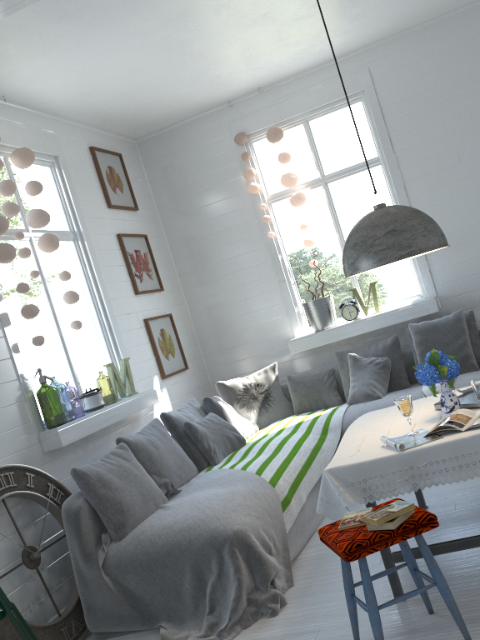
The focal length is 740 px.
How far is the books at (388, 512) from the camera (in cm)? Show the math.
Edge pixels: (363, 521), (413, 504)
Actual size ≈ 21.8 cm
Size in the image = √((413 − 363)² + (521 − 504)²) = 53 px
Depth = focal length × actual size / size in the image = 740 × 21.8 / 53 = 304.4 cm
